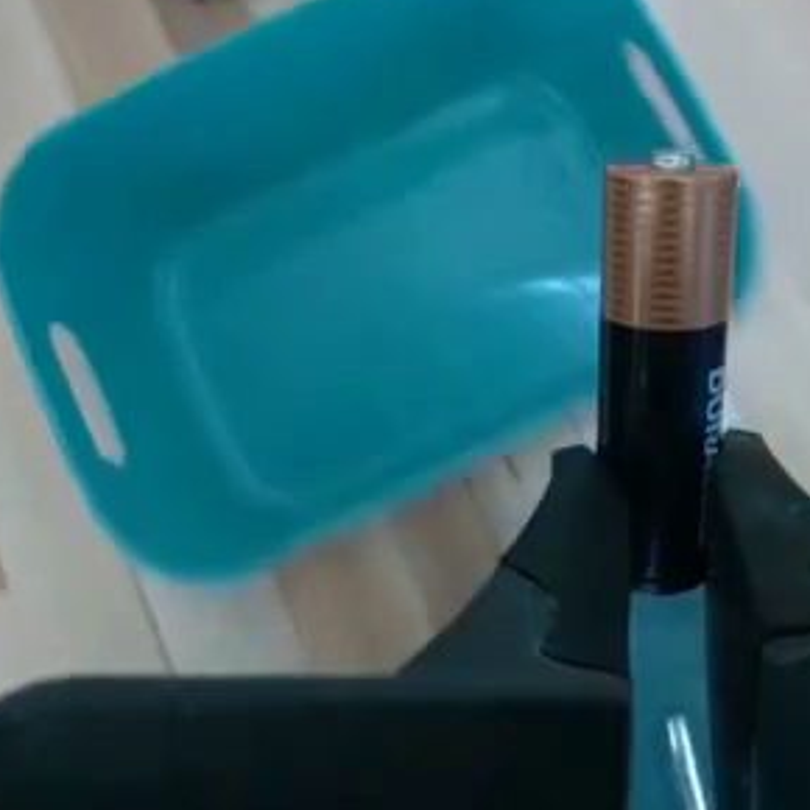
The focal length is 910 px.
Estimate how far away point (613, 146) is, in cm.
33.3
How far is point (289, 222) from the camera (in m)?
0.340
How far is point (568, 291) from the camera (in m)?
0.332
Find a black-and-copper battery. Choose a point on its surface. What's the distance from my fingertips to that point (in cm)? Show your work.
Where the fingertips would meet: at (614, 494), depth: about 10.9 cm
Black-and-copper battery: at (668, 196), depth: about 9.1 cm
Forward = object depth - fingertip depth = 9.1 - 10.9 = -1.8 cm
Right of the fingertips: about 0.4 cm
Down from the fingertips: about -3.3 cm
Distance = sqrt(forward^2 + right^2 + down^2) = sqrt((-1.8)^2 + 0.4^2 + (-3.3)^2) = 3.8 cm
